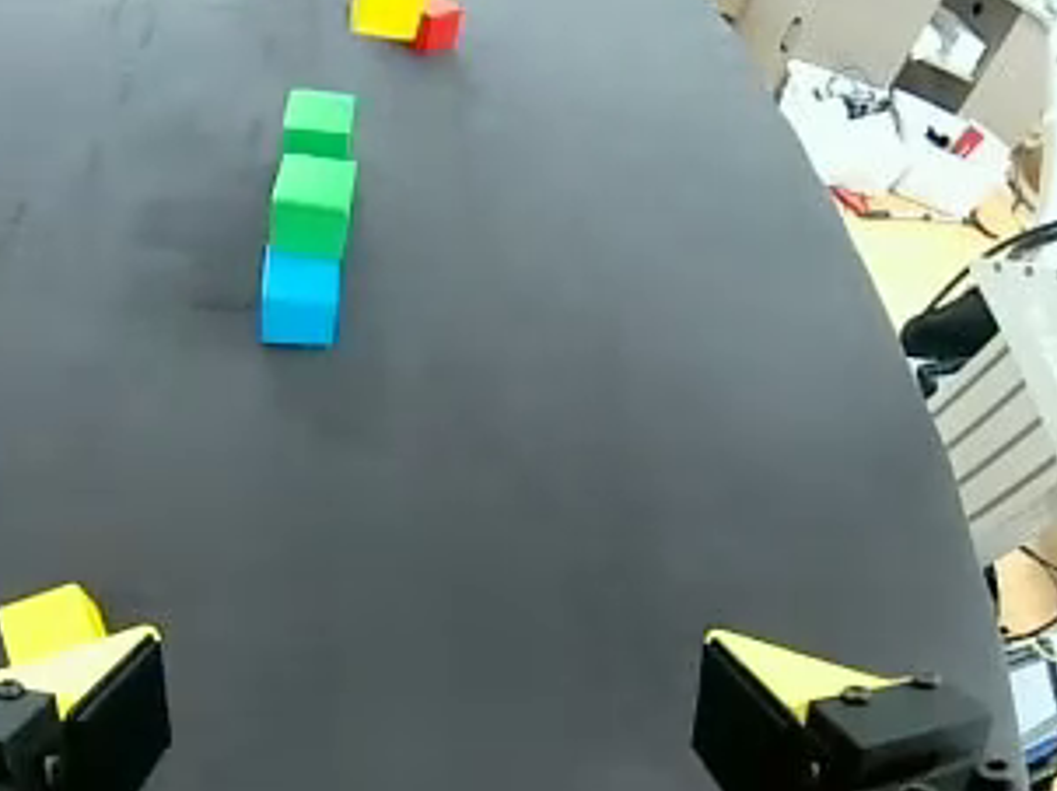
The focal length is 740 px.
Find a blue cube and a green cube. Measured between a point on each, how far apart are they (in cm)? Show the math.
Blue cube: pixel (299, 313), depth ≈ 29.4 cm
Green cube: pixel (313, 190), depth ≈ 28.0 cm
Gap across the image ≈ 4.8 cm
Depth gap = 29.4 - 28.0 = 1.4 cm
Total distance = √(gap across the image² + depth gap²) = √(4.8² + 1.4²) = 5.0 cm
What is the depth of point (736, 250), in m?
0.397
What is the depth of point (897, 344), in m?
0.381
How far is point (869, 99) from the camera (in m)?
1.708
